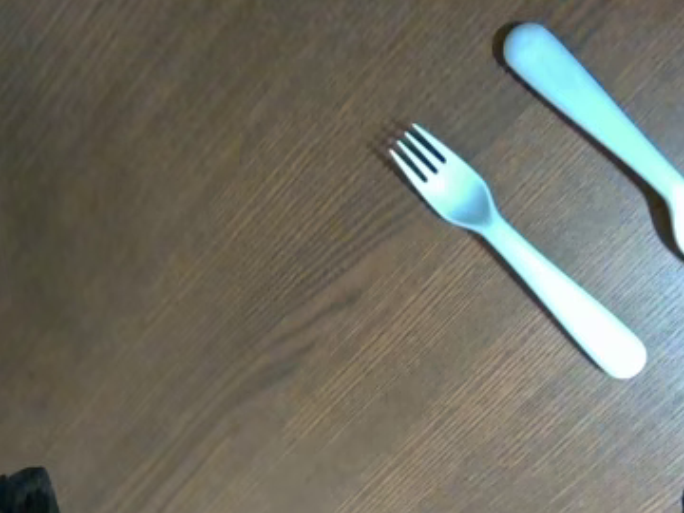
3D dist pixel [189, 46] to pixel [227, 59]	20 millimeters.
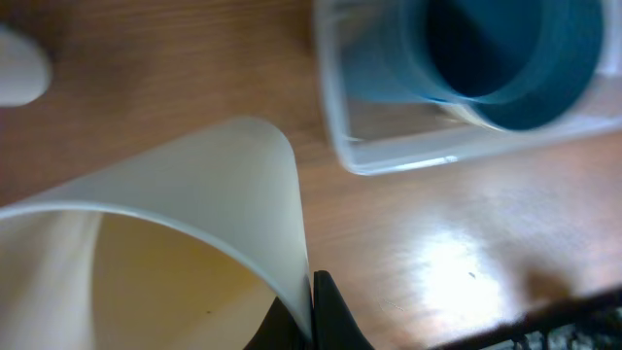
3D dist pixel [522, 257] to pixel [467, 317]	118 millimeters.
